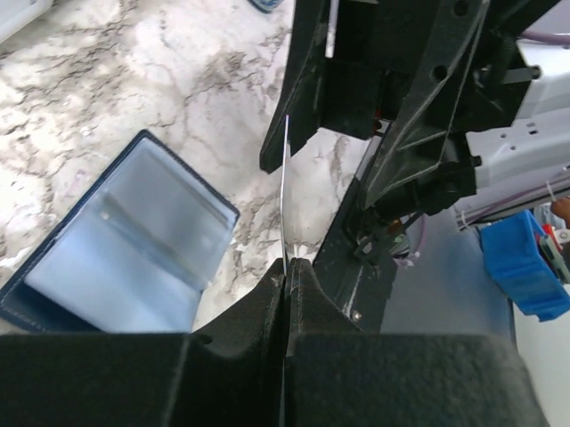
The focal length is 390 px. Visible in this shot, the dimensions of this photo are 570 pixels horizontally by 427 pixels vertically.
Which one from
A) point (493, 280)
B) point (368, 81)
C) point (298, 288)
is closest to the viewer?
point (298, 288)

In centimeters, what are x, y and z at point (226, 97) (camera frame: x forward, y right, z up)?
(39.2, -5.8, 11.6)

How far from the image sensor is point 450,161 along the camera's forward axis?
1.387ft

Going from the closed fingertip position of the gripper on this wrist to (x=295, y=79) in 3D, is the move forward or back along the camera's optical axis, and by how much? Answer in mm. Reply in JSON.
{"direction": "forward", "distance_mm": 78}

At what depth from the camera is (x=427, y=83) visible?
0.660ft

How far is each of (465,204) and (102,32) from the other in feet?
2.446

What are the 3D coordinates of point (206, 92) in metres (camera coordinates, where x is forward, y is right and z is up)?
(0.372, -0.074, 0.115)

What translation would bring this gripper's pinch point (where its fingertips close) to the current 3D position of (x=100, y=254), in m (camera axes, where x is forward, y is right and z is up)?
(0.082, -0.110, -0.004)

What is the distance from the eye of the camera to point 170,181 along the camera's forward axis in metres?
0.290

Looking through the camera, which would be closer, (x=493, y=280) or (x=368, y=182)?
(x=368, y=182)

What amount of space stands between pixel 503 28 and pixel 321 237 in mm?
255

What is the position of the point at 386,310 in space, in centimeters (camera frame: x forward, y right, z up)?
(47.1, 12.6, -12.0)

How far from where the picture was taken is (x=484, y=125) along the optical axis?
334mm

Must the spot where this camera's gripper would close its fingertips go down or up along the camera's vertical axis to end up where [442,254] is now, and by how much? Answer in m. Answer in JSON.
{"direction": "down", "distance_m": 0.054}

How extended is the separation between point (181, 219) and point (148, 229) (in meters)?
0.028

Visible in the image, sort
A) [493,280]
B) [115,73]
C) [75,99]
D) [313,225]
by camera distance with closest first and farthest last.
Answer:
[75,99] < [115,73] < [313,225] < [493,280]

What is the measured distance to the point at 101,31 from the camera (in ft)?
1.013

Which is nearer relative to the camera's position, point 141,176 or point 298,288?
point 298,288

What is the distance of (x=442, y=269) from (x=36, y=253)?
0.602 meters

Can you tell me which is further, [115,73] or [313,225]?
[313,225]

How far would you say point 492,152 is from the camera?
40.6 cm

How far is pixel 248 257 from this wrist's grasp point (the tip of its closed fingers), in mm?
194

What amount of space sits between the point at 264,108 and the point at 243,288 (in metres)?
0.211

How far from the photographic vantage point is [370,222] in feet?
1.631

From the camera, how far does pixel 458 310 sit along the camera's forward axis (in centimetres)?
64.6

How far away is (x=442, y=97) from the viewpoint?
221mm

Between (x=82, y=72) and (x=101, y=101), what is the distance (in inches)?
0.93
